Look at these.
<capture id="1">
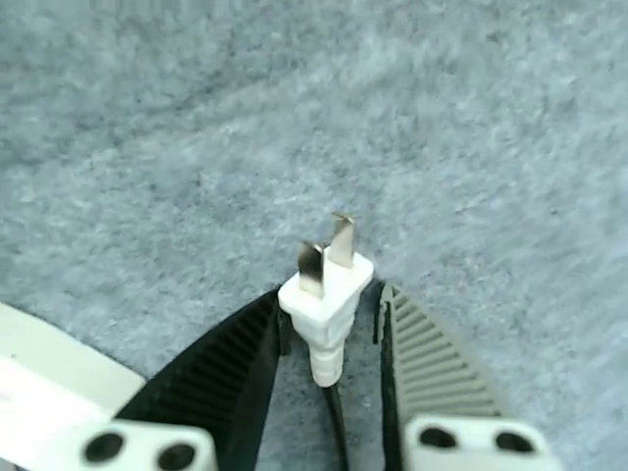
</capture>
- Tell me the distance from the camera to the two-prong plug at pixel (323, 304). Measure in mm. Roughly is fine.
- It's roughly 106 mm from the lens.
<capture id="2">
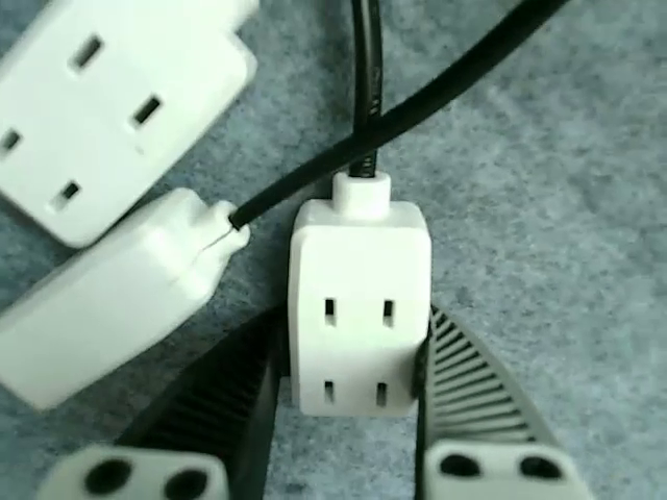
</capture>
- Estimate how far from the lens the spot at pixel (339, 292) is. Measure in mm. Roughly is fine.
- Approximately 93 mm.
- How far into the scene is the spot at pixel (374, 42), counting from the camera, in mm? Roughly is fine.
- Close to 81 mm.
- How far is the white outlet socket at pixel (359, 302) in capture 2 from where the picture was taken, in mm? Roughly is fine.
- I'd estimate 94 mm.
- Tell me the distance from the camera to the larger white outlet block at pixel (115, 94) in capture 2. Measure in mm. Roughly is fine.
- 74 mm or so.
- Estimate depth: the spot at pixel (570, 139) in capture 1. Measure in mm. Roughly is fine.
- The depth is 104 mm.
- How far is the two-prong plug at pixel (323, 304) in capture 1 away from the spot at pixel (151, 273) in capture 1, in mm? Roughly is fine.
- ~45 mm
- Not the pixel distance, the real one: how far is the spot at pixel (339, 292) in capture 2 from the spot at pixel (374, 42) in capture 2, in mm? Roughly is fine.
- Close to 46 mm.
